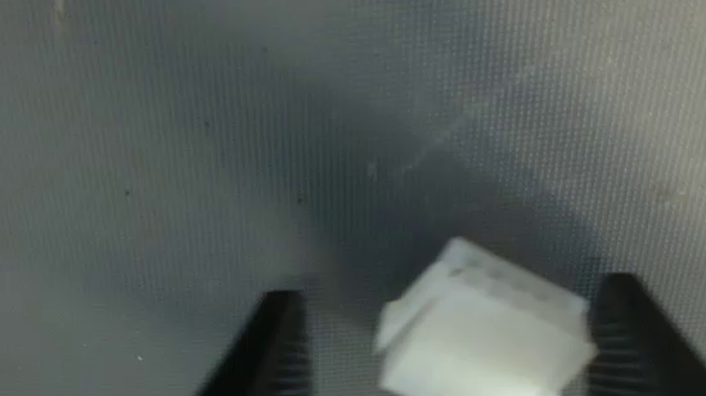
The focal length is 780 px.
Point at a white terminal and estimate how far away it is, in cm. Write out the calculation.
Pixel: (484, 342)
Opposite edges: (396, 300), (566, 384)
Size in the image = sqrt((566 - 396)^2 + (384 - 300)^2) = 190 px
Actual size ≈ 2.8 cm
Depth = focal length * actual size / size in the image = 780 * 2.8 / 190 = 11.5 cm
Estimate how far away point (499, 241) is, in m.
0.120
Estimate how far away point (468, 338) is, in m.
0.116
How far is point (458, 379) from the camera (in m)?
0.118
